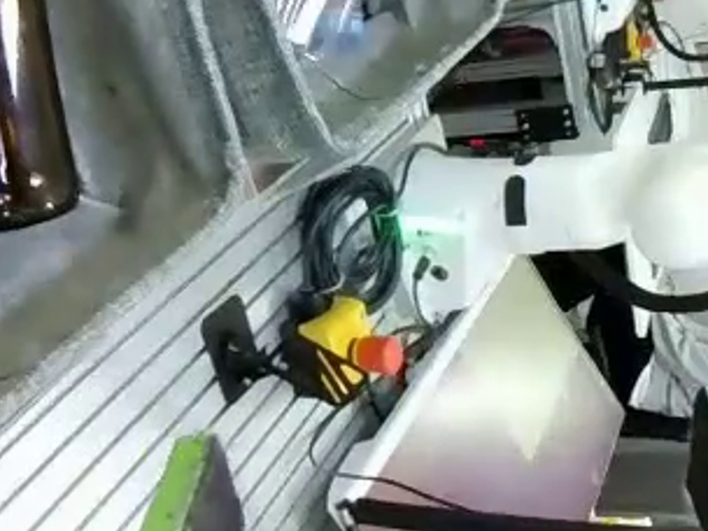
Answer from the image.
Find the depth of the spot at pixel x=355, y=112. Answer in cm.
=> About 48.7 centimetres.
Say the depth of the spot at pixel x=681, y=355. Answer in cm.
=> About 248.5 centimetres.
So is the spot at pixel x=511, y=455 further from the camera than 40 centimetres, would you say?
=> Yes.
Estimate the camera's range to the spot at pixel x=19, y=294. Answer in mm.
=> About 362 millimetres.
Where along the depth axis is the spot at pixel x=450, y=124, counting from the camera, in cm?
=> About 216.2 centimetres.
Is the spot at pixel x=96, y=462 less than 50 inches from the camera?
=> Yes.
